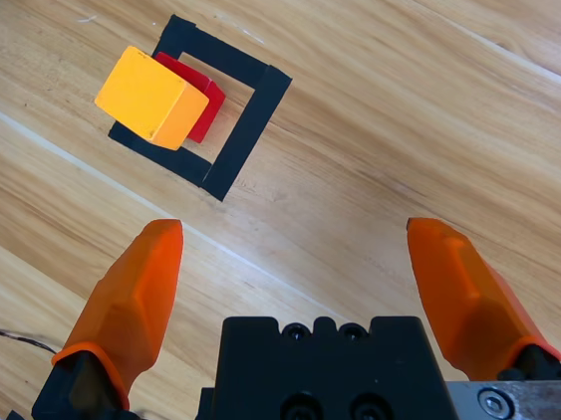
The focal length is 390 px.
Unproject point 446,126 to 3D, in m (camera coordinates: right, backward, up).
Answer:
(0.116, -0.271, 0.058)

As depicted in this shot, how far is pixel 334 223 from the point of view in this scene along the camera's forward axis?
0.916 ft

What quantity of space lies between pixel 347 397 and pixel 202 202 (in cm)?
23.5

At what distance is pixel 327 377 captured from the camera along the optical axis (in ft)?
0.231

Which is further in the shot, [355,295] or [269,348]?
[355,295]

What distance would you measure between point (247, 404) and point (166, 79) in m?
0.185

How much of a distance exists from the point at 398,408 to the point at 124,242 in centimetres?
26.7

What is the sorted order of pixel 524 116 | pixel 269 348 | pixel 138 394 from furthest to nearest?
pixel 138 394
pixel 524 116
pixel 269 348

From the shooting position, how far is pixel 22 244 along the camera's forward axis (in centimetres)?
30.2

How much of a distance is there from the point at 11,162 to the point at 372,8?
296 millimetres

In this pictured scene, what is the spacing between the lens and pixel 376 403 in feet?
0.223

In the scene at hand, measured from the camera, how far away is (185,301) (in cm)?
29.1

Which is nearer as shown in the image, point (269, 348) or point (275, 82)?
point (269, 348)

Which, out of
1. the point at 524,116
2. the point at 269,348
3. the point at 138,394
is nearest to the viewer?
the point at 269,348

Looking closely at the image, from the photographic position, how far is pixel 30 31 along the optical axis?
0.299 metres

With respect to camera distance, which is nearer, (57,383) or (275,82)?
(57,383)

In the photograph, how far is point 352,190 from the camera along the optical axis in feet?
0.911

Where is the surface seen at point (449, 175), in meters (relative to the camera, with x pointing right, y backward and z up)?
(0.118, -0.271, 0.024)

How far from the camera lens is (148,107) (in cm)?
21.2

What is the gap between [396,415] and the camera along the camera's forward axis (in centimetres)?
6.4

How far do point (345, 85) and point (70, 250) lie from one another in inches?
9.48

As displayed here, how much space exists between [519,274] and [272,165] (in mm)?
188

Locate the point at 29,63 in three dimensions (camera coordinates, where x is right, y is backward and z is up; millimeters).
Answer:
(-195, -299, 114)
